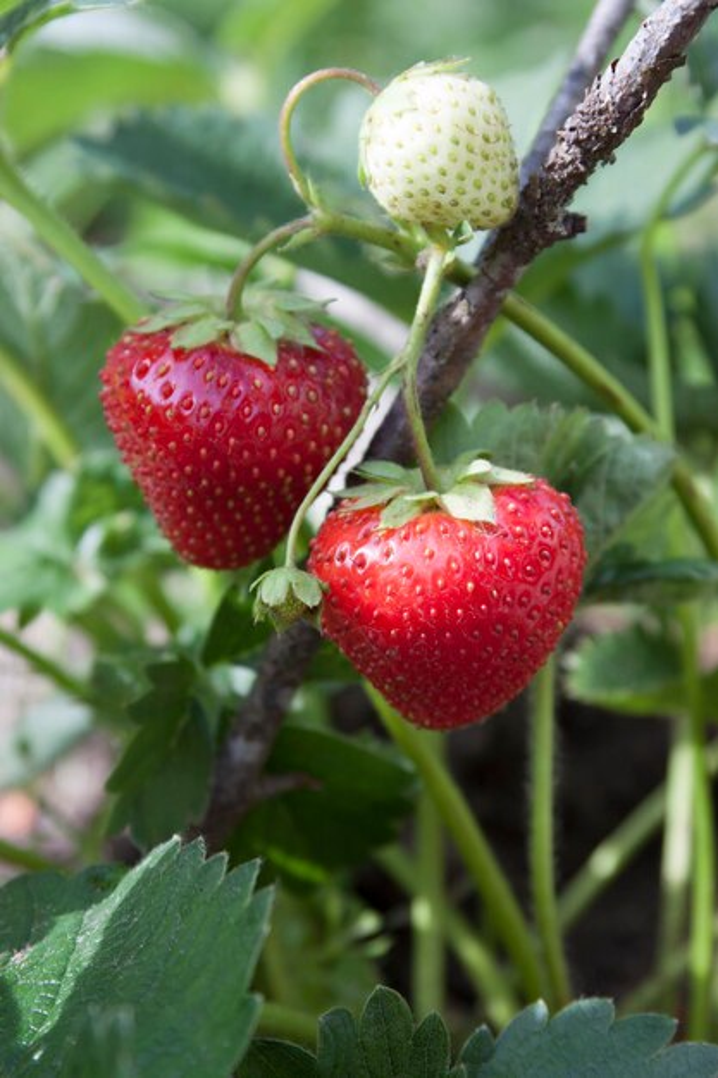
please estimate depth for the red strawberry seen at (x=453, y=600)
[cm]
25.6 centimeters
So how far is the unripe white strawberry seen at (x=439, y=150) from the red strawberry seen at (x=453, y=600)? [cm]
5.3 centimeters
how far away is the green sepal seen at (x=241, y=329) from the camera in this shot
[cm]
27.3 centimeters
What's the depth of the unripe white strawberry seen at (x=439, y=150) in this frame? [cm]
24.8 centimeters
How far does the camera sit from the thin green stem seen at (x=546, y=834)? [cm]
31.6 centimeters
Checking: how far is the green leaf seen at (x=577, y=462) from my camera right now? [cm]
29.5 centimeters
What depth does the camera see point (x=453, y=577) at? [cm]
25.5 centimeters
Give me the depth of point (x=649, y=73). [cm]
25.0 centimeters
